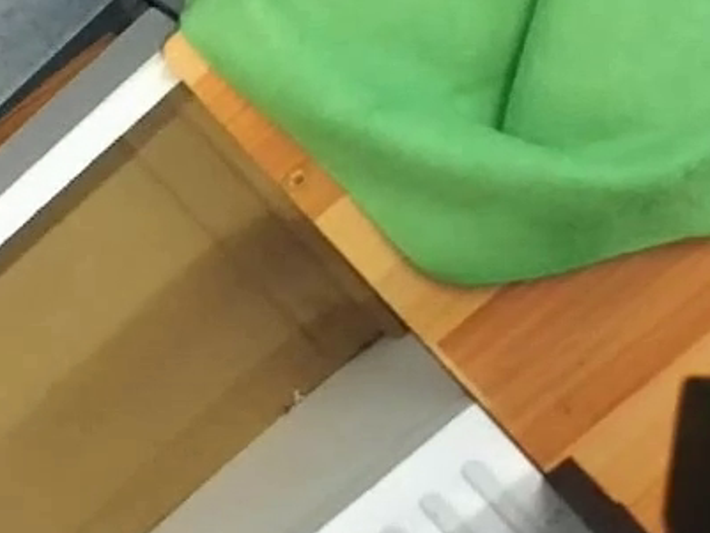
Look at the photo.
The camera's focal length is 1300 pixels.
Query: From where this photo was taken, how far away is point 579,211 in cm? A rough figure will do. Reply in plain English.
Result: Point 579,211 is at a depth of 39cm.
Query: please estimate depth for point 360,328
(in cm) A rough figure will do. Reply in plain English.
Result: The z-distance from the camera to point 360,328 is 56cm.
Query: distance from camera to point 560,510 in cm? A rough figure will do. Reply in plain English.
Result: In this image, the depth of point 560,510 is roughly 47cm.
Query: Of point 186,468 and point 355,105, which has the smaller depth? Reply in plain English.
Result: Point 186,468 and point 355,105 differ in depth, and the closer of them is point 355,105.
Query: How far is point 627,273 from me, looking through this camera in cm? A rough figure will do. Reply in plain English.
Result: From where the picture was taken, point 627,273 is about 44cm away.
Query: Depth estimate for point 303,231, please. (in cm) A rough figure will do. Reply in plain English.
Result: From the lens, point 303,231 is about 53cm away.
